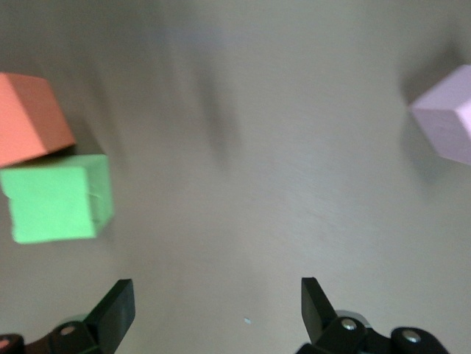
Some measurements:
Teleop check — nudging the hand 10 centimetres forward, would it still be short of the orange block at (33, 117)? No
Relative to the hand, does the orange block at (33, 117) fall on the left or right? Left
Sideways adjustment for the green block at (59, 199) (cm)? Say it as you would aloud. Left: twelve centimetres
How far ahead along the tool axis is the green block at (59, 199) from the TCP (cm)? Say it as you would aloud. Six centimetres
